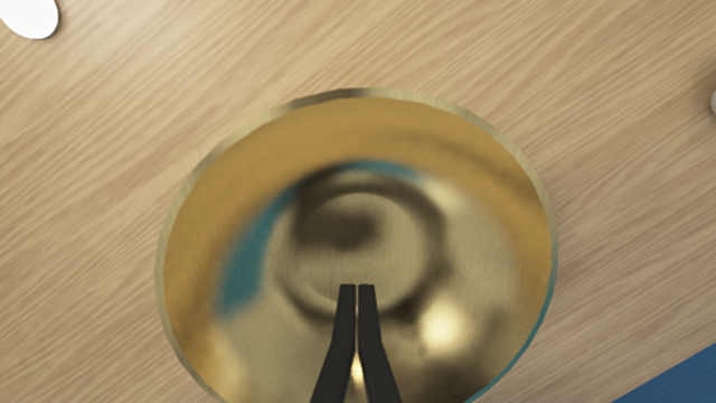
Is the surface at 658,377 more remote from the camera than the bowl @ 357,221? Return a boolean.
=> True
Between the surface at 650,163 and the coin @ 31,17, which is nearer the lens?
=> The coin @ 31,17
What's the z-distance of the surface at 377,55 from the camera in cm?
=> Approx. 13.1 centimetres
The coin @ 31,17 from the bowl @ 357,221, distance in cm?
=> Approx. 15.1 centimetres
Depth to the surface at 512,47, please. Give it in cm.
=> Approx. 13.6 centimetres
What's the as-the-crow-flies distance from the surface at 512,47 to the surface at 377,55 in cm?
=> Approx. 6.2 centimetres
